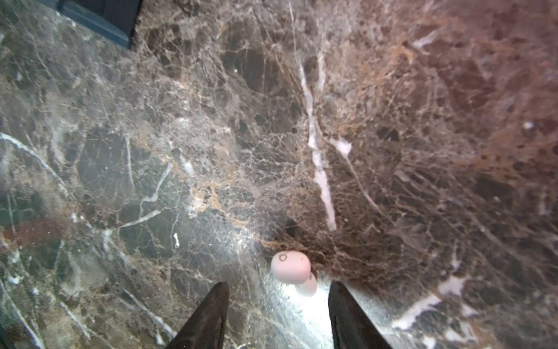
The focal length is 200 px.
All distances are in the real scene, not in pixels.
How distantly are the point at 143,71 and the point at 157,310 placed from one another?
16.7cm

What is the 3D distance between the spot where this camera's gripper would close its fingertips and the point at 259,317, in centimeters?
4.4

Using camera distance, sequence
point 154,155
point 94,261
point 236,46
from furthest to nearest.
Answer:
point 94,261
point 154,155
point 236,46

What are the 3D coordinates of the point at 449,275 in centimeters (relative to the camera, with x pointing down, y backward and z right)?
(4.1, -9.2, 8.1)

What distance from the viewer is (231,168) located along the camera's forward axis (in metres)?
0.123

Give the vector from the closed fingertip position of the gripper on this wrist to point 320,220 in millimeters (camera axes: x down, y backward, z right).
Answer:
(-30, -14, 25)

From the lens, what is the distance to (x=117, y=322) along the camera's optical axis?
16.7 centimetres

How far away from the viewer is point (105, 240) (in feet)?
0.538

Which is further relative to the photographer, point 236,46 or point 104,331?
point 104,331

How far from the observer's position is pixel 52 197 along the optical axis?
7.20 inches

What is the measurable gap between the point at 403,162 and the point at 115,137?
198 millimetres

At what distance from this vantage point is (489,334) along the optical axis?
8.8cm

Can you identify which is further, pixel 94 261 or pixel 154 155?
pixel 94 261

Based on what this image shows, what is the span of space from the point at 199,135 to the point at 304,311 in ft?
0.395

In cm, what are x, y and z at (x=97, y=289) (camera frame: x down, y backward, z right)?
(8.9, -17.2, -15.8)

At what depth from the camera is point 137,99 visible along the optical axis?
14.3cm

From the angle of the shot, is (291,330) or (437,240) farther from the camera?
(291,330)

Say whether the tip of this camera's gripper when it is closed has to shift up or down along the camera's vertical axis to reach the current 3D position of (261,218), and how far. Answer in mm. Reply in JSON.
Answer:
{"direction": "up", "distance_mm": 29}

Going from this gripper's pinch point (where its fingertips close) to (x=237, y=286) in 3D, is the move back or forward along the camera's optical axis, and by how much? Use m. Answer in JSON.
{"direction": "forward", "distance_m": 0.033}

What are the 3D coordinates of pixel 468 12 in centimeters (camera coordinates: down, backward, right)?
(-6.7, -8.3, 8.2)

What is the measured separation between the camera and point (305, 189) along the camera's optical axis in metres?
0.110

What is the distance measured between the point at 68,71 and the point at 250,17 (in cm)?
16.7

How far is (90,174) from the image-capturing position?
164 millimetres

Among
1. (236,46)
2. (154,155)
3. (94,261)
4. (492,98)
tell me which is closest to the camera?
(492,98)

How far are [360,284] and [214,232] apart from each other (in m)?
0.092

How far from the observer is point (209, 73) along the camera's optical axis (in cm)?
12.3

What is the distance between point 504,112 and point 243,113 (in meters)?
0.122
